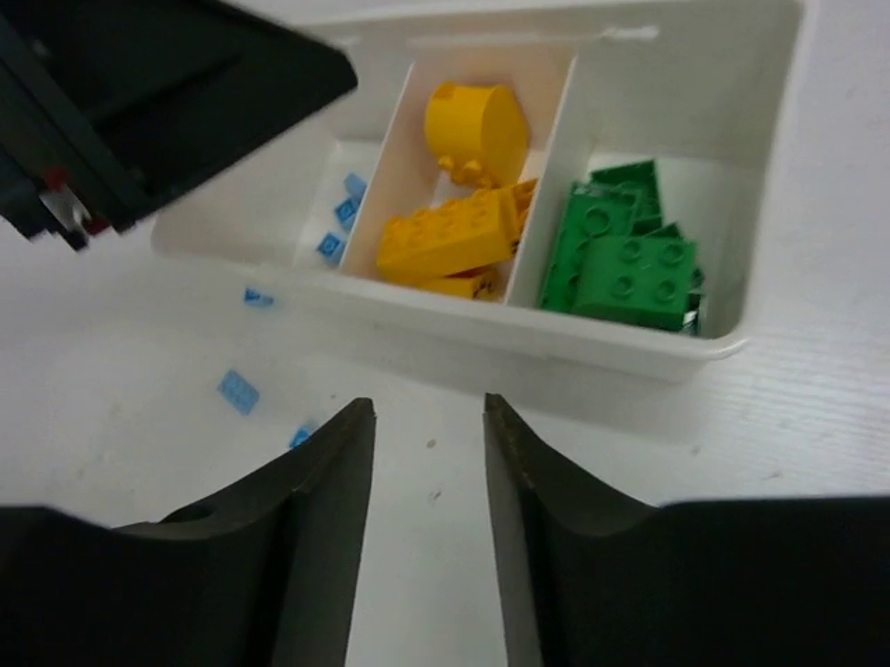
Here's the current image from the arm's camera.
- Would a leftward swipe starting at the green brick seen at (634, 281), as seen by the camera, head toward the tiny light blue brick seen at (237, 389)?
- yes
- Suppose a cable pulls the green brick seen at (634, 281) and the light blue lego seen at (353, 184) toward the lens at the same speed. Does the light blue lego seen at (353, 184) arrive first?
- no
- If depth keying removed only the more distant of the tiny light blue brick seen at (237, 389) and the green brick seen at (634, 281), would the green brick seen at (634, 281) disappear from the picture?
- no
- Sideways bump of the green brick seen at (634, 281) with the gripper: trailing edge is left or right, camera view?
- left
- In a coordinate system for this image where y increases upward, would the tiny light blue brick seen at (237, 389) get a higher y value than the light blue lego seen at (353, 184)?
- no
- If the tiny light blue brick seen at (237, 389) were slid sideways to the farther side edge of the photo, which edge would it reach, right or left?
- right
